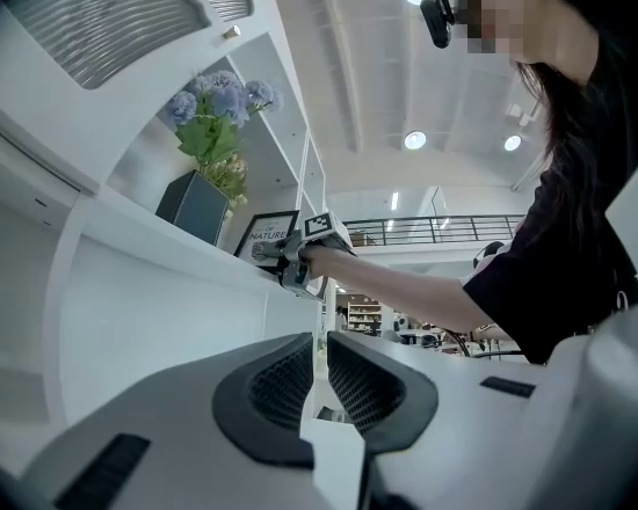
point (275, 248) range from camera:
37 centimetres.
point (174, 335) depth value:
34 centimetres.
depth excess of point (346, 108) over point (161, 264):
355 centimetres.
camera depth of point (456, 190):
473 centimetres.
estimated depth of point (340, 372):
10 centimetres.
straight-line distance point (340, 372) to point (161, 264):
41 centimetres.
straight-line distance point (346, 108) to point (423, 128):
223 centimetres.
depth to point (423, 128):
380 centimetres.
